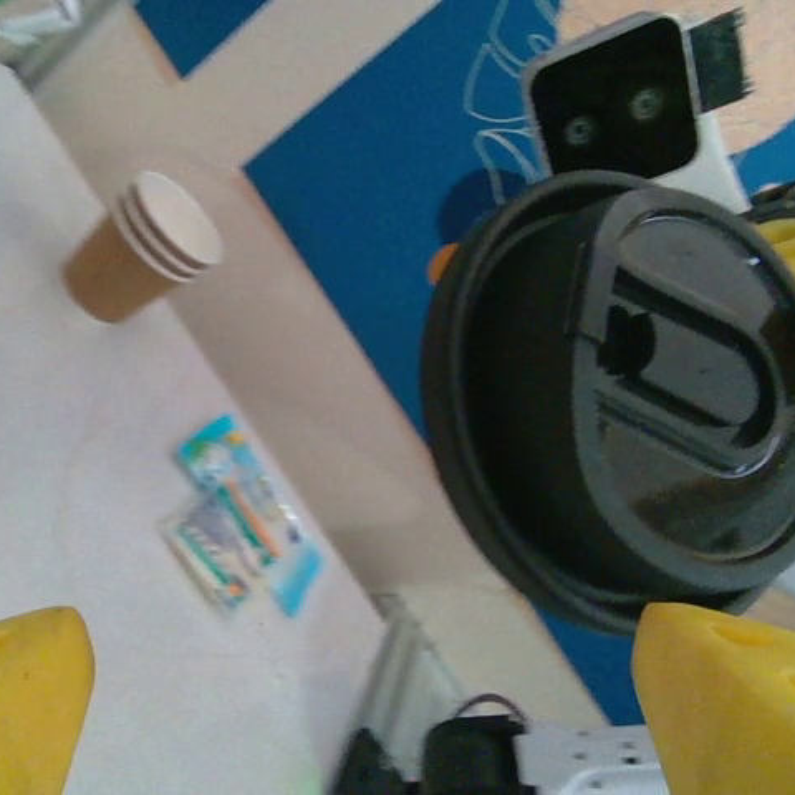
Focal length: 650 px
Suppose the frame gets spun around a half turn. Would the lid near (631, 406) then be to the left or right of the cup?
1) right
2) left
2) left
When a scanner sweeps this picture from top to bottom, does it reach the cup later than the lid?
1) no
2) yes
1) no
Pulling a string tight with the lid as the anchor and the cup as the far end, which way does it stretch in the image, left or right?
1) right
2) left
2) left
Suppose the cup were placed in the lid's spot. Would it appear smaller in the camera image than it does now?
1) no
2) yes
1) no
